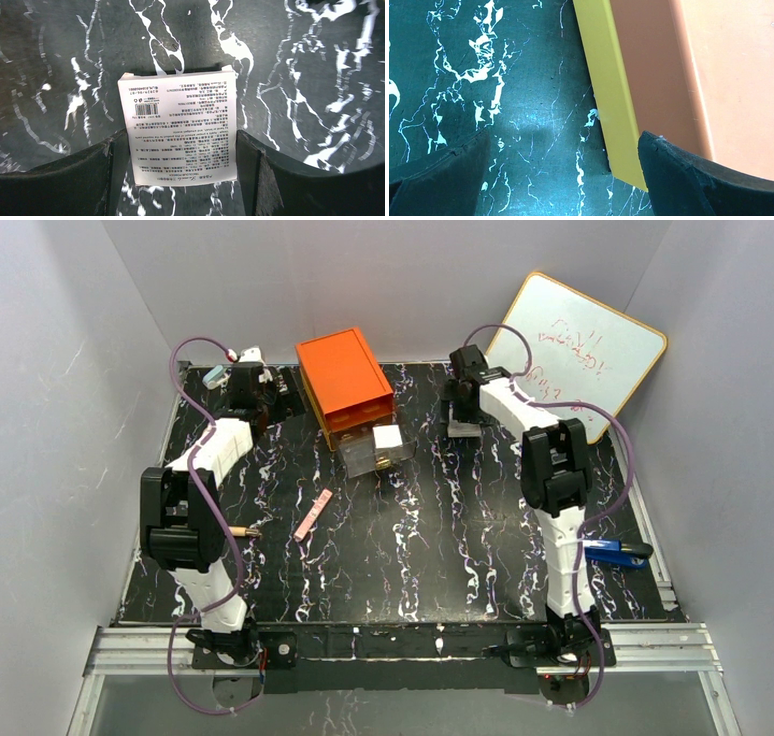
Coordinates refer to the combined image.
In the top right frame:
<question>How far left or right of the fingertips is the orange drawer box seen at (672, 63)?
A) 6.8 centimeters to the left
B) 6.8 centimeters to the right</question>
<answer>B</answer>
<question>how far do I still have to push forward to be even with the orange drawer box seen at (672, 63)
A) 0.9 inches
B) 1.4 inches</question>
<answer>B</answer>
